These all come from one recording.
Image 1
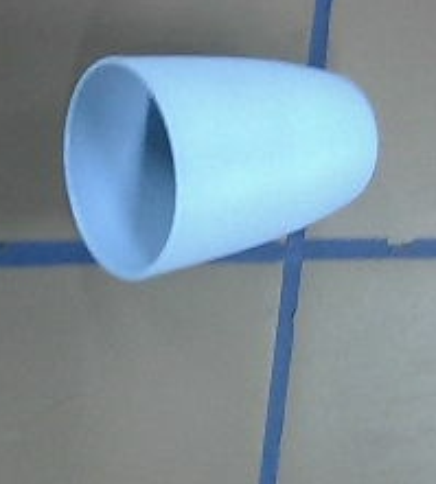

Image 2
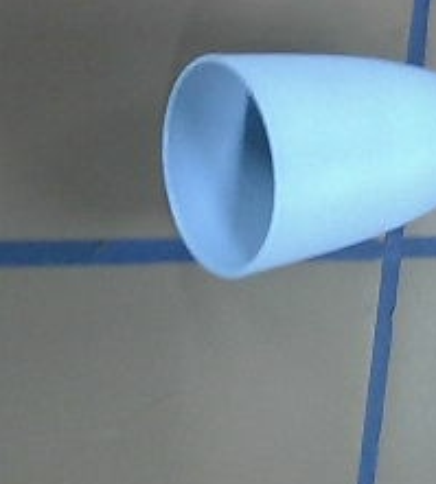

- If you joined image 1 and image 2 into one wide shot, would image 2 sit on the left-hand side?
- Yes.
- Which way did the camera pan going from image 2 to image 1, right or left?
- Right.
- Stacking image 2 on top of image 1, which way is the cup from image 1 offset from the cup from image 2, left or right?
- Left.
